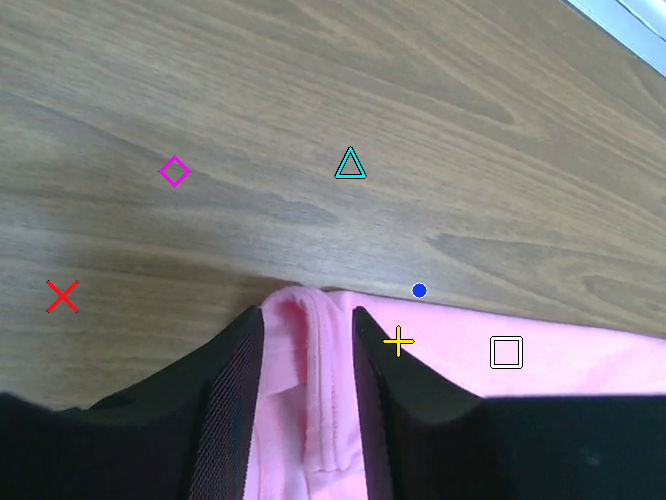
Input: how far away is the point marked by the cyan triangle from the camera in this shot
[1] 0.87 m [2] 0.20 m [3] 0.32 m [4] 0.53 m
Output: 2
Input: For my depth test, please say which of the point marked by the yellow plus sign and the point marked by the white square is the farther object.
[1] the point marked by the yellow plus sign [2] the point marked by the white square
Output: 2
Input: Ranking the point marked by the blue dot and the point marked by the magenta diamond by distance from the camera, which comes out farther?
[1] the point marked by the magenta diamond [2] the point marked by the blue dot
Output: 2
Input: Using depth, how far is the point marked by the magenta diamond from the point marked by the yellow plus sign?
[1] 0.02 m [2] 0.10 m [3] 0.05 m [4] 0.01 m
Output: 2
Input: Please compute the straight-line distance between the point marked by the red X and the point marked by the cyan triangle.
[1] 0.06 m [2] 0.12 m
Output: 2
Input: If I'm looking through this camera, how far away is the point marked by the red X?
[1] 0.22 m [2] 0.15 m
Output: 2
